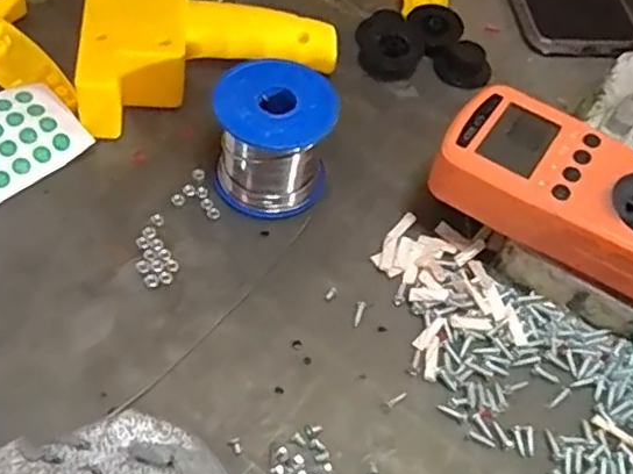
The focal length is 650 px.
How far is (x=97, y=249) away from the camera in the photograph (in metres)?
0.338

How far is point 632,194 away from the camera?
12.51 inches

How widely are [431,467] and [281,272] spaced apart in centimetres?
12.0

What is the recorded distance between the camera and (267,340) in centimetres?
32.5

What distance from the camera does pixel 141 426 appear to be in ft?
0.694

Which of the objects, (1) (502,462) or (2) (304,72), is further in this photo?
(2) (304,72)

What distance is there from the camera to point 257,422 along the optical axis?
11.88 inches

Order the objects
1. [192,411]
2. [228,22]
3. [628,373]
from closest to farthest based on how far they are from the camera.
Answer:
[192,411]
[628,373]
[228,22]

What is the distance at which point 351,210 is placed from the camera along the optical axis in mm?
374

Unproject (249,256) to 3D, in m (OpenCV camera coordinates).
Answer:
(-0.036, 0.010, 0.351)

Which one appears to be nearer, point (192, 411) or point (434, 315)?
point (192, 411)

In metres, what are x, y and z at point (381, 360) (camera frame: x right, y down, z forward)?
(0.032, 0.061, 0.326)

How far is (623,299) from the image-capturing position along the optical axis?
1.054 feet

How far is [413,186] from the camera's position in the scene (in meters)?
0.386

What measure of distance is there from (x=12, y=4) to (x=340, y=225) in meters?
0.258

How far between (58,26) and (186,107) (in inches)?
4.67

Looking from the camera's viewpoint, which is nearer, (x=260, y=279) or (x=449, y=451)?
(x=449, y=451)

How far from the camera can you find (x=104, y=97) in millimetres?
347

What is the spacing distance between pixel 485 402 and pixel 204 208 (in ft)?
0.583

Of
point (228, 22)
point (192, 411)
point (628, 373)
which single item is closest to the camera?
point (192, 411)

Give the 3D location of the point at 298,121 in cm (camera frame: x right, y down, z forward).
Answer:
(-0.9, -5.8, 32.9)

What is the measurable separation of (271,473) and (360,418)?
0.160ft

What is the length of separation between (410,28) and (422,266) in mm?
181
